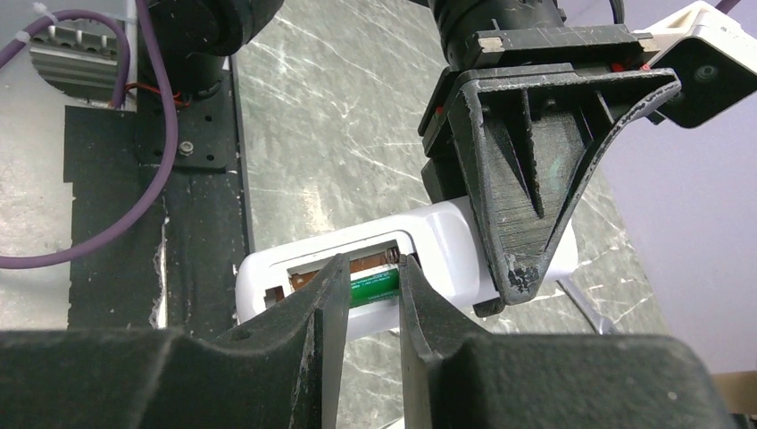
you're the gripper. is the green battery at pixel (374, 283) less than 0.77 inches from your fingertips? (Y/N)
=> Y
